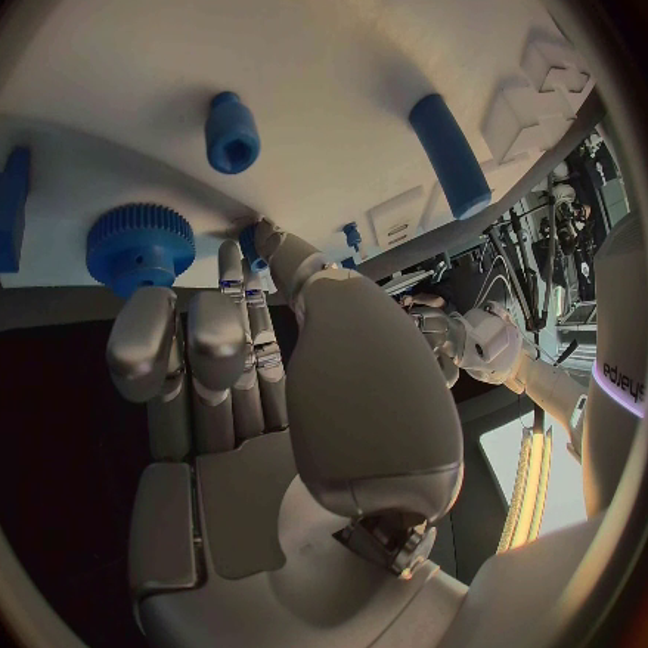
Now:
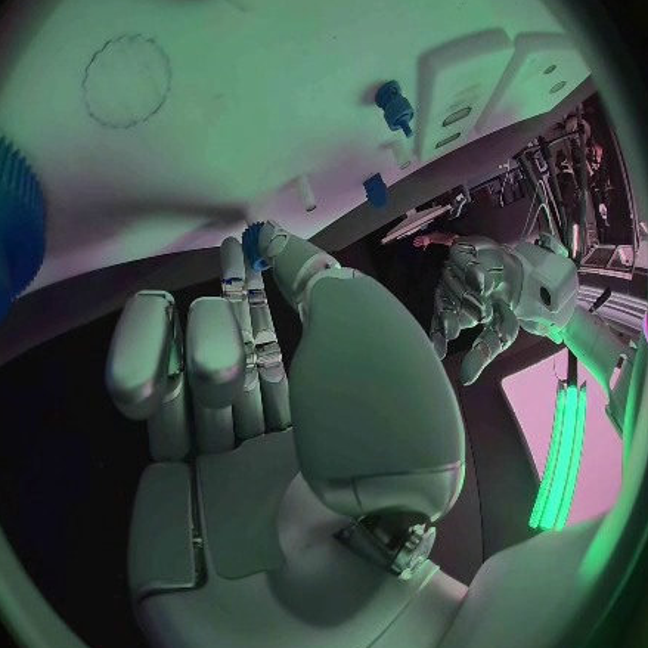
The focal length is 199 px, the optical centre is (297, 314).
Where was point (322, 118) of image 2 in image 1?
[312, 240]
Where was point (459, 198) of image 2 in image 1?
[441, 264]
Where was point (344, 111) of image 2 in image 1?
[324, 236]
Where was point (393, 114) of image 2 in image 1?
[350, 240]
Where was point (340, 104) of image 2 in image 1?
[321, 234]
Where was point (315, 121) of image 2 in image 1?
[308, 241]
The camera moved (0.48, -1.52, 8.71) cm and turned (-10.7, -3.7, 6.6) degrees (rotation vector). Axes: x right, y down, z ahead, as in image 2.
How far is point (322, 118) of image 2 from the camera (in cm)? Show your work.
In image 1: (312, 240)
Lens distortion: too large to triangulate
Depth ≈ 7.5 cm
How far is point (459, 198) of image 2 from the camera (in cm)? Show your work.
In image 1: (441, 264)
Lens distortion: too large to triangulate
Depth ≈ 94.9 cm
